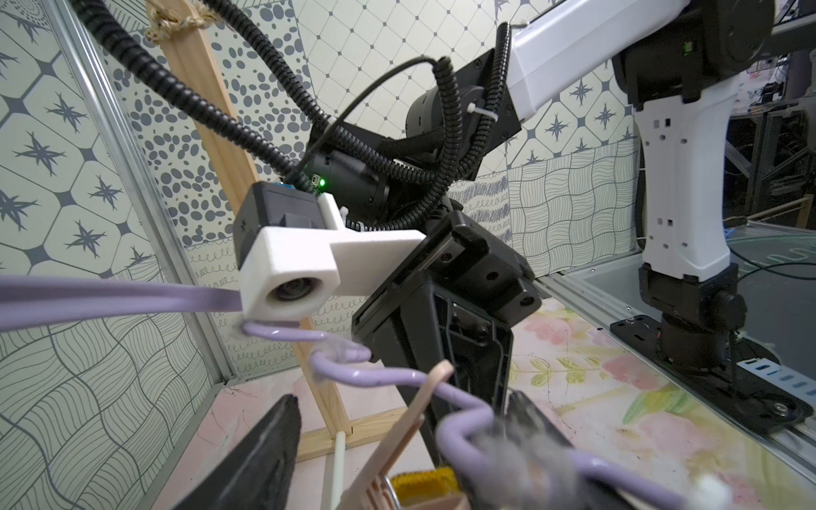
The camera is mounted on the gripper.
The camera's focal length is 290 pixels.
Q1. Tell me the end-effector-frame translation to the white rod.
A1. Left: 8.2 cm, down: 29.8 cm, forward: 17.7 cm

